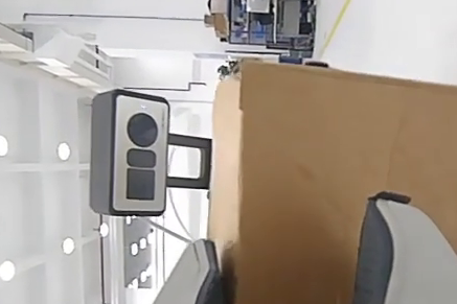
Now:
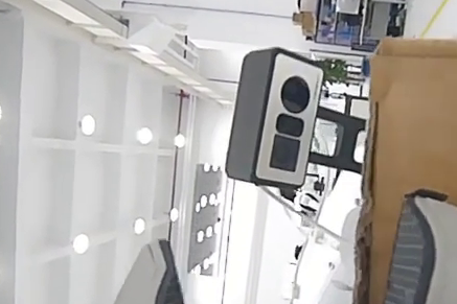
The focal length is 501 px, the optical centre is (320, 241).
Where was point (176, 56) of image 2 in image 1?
[88, 67]
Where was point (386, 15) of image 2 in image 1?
[297, 12]
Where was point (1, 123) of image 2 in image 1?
out of view
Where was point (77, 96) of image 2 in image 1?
out of view
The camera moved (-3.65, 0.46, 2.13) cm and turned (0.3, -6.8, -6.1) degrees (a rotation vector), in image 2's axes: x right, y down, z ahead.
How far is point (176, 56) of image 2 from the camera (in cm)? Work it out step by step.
In image 1: (88, 67)
Lens distortion: too large to triangulate
Depth by eye ~ 473.6 cm
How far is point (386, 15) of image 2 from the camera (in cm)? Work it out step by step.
In image 1: (297, 12)
Lens distortion: small
Corrected for the turn = (297, 12) rotated by (-0.3, 6.8, 6.1) degrees = (381, 16)
Parallax in x = 381 - 386 = -5 px, too small to triangulate
Depth by eye ~ 412.5 cm
